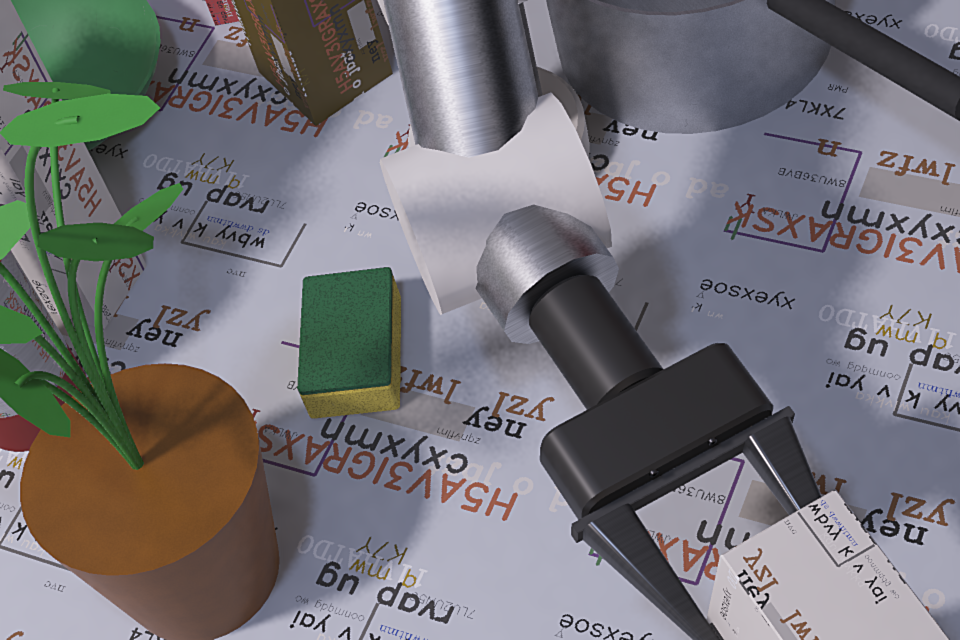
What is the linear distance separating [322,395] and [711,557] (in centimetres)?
25.9

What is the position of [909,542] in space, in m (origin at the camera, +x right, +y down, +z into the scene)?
(0.242, 0.125, 1.049)

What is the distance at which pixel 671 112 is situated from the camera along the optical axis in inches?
48.76

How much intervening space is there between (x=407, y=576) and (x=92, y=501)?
19.3 cm

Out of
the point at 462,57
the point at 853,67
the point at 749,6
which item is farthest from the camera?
the point at 853,67

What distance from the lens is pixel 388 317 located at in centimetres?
116.3

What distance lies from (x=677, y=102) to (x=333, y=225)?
0.245m

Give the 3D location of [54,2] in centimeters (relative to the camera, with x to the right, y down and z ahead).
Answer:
(-31.8, -23.7, 139.1)

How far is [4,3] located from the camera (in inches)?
41.83

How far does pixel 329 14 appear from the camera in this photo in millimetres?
1258

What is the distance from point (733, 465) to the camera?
3.601 ft

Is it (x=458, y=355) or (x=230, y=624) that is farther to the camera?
(x=458, y=355)

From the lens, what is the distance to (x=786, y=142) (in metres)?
1.235

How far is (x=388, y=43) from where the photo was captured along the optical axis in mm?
1353

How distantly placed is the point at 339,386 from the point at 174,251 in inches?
7.86

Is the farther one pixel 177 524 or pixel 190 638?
pixel 190 638

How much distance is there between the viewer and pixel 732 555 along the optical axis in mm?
821
